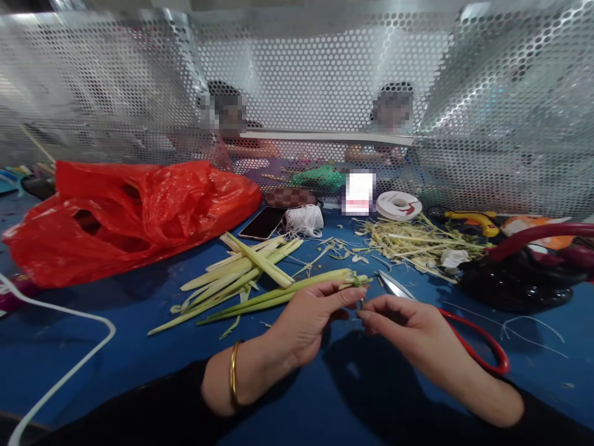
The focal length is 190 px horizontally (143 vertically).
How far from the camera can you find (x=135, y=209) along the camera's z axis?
332mm

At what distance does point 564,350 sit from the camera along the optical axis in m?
0.236

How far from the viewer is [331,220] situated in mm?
528

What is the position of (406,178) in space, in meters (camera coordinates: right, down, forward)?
(0.303, -0.164, 0.500)

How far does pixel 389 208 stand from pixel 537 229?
0.864ft

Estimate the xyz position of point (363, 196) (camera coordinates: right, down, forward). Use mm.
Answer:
(190, -98, 524)

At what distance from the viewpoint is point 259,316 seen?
0.999ft

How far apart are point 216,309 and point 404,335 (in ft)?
0.890

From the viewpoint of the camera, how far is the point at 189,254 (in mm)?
435

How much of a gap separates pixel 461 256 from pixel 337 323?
11.09 inches

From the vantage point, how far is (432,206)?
50.6 cm

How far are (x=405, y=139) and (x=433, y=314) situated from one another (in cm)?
43.8

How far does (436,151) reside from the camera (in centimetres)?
46.5

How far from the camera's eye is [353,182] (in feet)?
1.678

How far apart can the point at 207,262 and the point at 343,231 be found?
32.5cm

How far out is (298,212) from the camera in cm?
45.1

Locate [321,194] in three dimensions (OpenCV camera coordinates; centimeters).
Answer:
(8.3, -12.3, 60.9)
